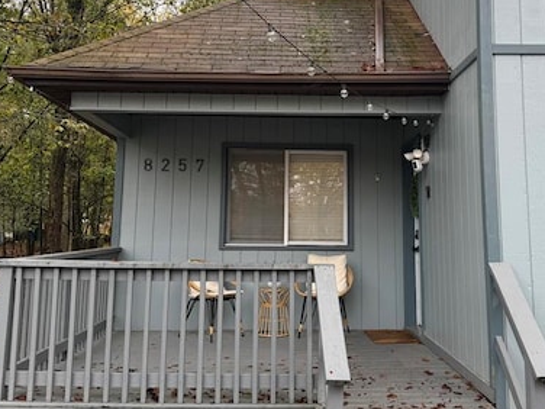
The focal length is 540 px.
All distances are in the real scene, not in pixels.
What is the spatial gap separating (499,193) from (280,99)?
82.3 inches

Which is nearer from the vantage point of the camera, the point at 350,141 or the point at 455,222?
the point at 455,222

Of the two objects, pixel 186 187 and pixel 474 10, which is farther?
pixel 186 187

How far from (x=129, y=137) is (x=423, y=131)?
3.17 m

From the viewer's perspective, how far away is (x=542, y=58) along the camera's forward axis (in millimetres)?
3524

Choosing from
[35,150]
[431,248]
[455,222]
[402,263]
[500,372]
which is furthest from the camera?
[35,150]

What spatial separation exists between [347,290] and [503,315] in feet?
7.19

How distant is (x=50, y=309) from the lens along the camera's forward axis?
4156mm

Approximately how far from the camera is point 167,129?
238 inches

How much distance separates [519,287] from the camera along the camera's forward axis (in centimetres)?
337

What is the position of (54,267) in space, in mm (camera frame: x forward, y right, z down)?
(3844, -1484, 417)

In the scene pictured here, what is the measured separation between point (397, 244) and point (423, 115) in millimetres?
1706

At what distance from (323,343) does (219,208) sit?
3.16 m

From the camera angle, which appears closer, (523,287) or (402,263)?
(523,287)

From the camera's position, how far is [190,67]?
4726mm

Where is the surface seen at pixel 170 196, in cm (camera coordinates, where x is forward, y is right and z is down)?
(601, -111, -10)

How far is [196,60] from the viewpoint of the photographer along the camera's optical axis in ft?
16.1

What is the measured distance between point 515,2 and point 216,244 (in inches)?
150

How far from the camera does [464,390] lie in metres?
3.80

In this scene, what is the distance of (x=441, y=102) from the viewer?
4.61m

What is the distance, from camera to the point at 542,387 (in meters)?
2.89

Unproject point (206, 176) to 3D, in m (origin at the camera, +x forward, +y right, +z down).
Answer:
(6.01, -0.72, -0.33)

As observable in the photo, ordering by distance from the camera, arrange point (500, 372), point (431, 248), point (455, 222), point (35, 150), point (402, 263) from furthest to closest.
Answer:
1. point (35, 150)
2. point (402, 263)
3. point (431, 248)
4. point (455, 222)
5. point (500, 372)
